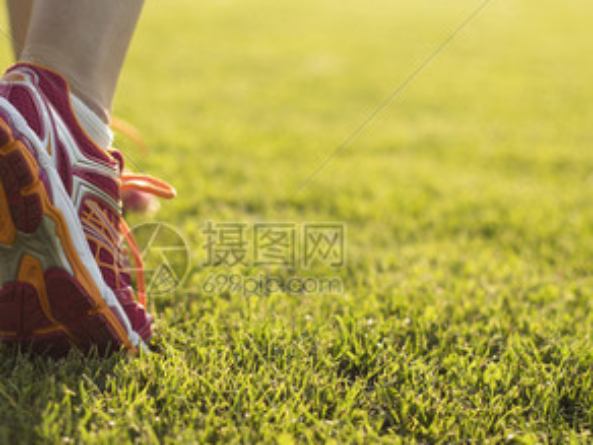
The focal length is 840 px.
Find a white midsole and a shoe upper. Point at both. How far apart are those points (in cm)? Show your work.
White midsole: pixel (61, 206), depth ≈ 54.4 cm
Shoe upper: pixel (82, 179), depth ≈ 57.6 cm
Difference in the image plane ≈ 2.1 cm
Depth difference = 57.6 - 54.4 = 3.2 cm
Straight-line distance = √(difference in the image plane² + depth difference²) = √(2.1² + 3.2²) = 3.8 cm
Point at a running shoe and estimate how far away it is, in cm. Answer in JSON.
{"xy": [45, 212], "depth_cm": 53.2}
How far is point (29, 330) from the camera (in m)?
0.569
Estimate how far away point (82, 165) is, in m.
0.576
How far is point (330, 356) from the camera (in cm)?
60.8
